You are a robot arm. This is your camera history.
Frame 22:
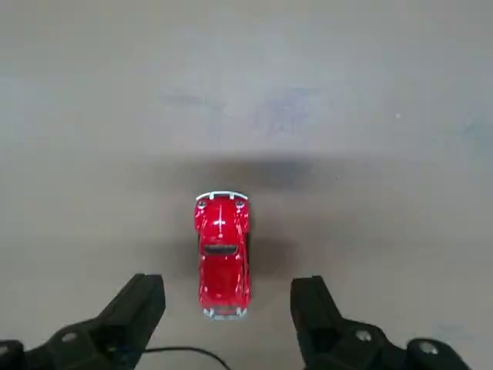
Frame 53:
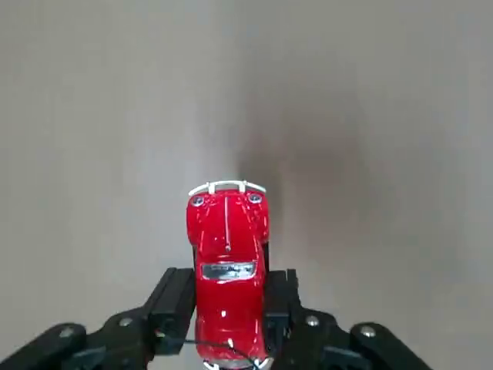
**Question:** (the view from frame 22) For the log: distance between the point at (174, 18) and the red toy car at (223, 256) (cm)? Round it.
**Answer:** 19

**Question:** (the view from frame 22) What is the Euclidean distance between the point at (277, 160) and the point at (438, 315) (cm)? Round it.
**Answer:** 21

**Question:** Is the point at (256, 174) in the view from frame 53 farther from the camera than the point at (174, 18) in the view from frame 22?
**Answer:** Yes

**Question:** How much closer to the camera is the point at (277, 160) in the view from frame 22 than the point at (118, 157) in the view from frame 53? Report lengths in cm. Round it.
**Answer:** 6

